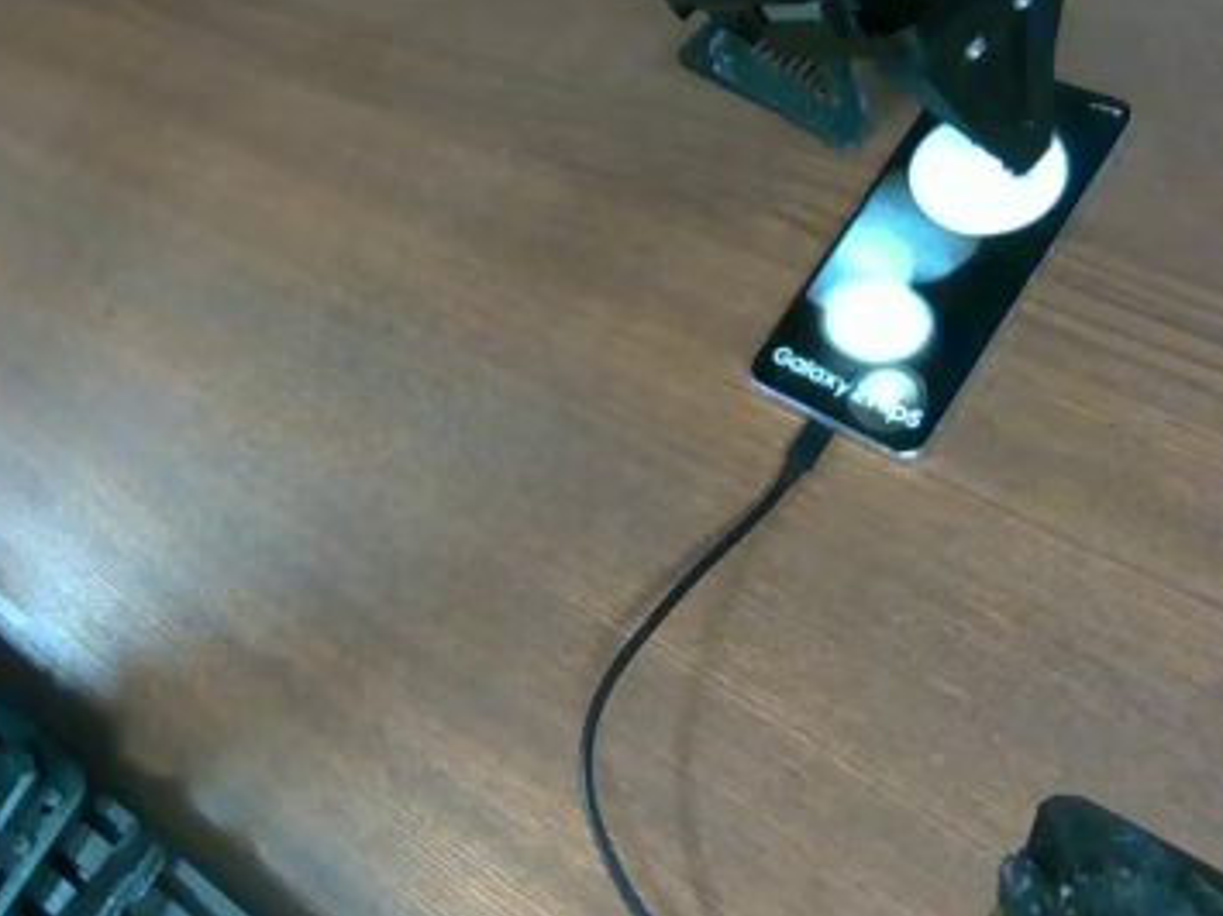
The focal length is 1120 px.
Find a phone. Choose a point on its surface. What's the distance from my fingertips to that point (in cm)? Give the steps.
Where the fingertips would meet: at (491, 845), depth ~ 9.5 cm
Phone: at (921, 280), depth ~ 42.1 cm
Ahead = object depth - fingertip depth = 42.1 - 9.5 = 32.6 cm
Right of the fingertips ~ 16.2 cm
Down from the fingertips ~ -9.3 cm
Total distance = sqrt(ahead**2 + right**2 + down**2) = sqrt(32.6**2 + 16.2**2 + (-9.3)**2) = 37.6 cm
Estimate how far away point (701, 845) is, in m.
0.370
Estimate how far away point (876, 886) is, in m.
0.349
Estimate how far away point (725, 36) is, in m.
0.424
